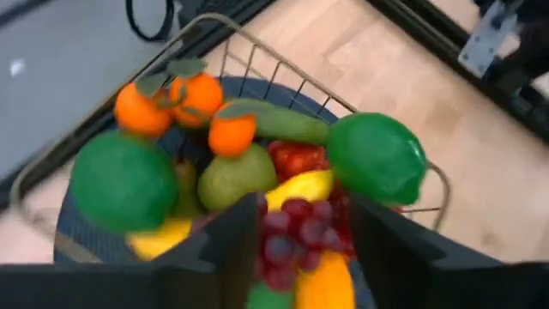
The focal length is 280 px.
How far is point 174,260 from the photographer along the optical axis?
0.058 m

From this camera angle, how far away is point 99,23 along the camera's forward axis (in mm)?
1297

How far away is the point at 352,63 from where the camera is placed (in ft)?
1.404

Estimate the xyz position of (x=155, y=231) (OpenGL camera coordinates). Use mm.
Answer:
(-87, -53, -198)

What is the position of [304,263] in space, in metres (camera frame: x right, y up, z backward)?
(0.019, -0.072, -0.189)

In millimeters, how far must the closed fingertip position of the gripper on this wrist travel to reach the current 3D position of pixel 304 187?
111

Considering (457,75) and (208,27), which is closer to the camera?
(208,27)

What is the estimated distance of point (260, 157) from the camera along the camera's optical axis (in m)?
0.241

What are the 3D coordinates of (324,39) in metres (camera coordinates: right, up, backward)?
(0.075, 0.183, -0.432)

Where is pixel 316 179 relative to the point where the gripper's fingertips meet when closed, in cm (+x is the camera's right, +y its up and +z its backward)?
(2.3, 0.0, -11.9)

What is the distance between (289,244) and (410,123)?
0.337 metres

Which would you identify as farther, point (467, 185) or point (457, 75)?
point (457, 75)

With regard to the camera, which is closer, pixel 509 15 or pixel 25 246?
pixel 25 246

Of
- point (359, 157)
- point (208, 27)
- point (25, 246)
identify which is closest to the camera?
point (359, 157)

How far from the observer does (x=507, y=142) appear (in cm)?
44.4

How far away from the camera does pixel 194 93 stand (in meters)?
0.207

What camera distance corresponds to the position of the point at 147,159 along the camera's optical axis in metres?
0.192

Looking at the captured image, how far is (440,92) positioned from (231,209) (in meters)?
0.472

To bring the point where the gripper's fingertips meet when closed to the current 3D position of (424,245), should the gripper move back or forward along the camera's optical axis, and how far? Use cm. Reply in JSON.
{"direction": "back", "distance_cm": 4.6}

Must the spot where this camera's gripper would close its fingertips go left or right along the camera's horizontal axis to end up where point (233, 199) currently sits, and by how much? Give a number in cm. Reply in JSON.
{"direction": "left", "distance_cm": 4.5}

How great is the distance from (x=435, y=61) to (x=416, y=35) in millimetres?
54

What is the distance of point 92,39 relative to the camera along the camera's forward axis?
1.264 meters

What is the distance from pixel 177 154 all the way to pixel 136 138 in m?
0.049

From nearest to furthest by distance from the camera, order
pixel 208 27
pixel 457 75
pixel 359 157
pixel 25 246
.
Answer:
pixel 359 157 → pixel 25 246 → pixel 208 27 → pixel 457 75

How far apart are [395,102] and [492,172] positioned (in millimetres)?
182

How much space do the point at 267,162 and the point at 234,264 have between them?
0.579 ft

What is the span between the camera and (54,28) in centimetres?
124.7
